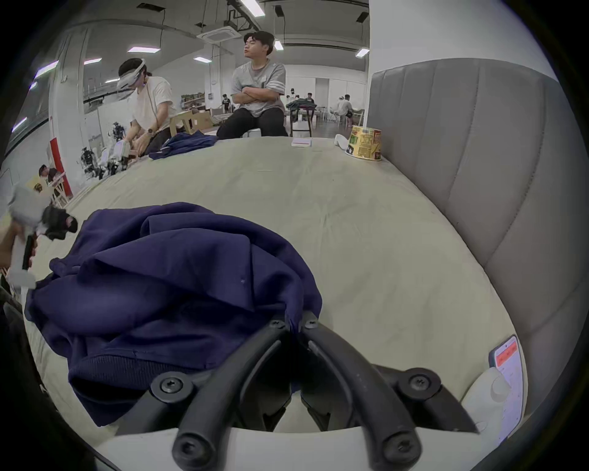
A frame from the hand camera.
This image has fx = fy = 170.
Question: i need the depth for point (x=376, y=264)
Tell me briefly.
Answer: 0.196 m from the camera.

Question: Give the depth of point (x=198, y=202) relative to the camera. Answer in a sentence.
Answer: That's 0.288 m.

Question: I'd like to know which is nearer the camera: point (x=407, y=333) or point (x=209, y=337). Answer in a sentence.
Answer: Point (x=209, y=337) is in front.

